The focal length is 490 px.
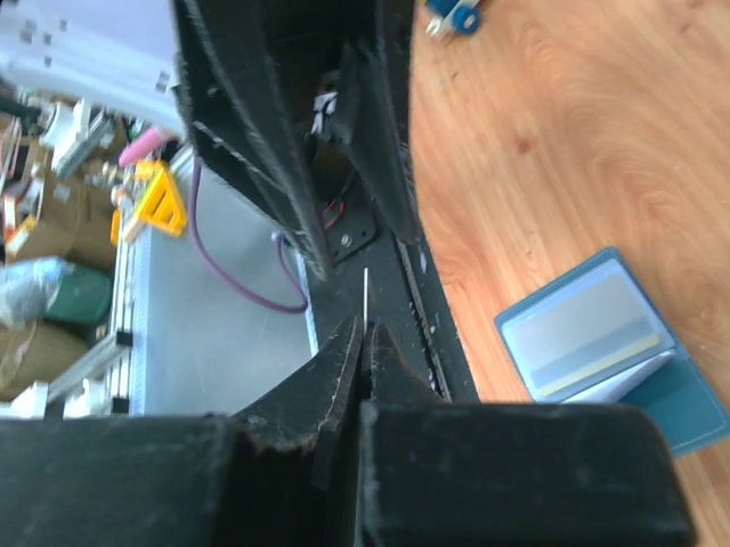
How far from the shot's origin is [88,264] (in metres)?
3.173

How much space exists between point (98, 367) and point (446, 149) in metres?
0.680

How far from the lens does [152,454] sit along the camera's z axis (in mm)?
33

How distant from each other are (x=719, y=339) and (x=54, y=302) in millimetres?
3316

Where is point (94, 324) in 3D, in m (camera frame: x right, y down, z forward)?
(-1.754, 0.329, 3.236)

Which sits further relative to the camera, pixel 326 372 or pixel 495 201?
pixel 495 201

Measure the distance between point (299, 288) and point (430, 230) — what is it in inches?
6.93

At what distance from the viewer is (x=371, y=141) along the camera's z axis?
0.204 metres

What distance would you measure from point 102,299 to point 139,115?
3081mm

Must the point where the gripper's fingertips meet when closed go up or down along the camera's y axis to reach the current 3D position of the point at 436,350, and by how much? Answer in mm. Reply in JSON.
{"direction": "down", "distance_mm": 49}

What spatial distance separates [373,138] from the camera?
0.202 meters

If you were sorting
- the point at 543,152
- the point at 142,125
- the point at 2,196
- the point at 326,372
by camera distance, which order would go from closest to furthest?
the point at 326,372
the point at 543,152
the point at 142,125
the point at 2,196

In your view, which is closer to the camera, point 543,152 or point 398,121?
point 398,121

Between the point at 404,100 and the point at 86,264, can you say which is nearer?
the point at 404,100

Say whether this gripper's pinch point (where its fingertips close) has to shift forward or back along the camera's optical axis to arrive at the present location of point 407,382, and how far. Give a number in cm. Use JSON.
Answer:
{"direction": "back", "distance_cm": 5.7}

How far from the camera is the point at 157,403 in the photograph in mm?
689

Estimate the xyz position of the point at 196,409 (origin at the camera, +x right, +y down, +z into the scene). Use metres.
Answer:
(-0.210, 0.171, 0.623)

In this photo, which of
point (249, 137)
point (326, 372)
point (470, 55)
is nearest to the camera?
point (326, 372)

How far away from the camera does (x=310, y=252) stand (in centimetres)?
19.3

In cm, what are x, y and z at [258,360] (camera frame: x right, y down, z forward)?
(-12.2, 10.0, 57.0)

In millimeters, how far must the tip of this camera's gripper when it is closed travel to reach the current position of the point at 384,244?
346

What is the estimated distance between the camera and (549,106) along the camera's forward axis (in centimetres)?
41.2

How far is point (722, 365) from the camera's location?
27.9 cm

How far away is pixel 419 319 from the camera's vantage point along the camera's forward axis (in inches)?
17.47

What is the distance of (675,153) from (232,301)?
1.688 feet

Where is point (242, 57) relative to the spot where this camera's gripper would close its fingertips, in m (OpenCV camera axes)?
(-0.038, -0.085, 0.004)

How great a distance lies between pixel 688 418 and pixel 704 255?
11.3cm
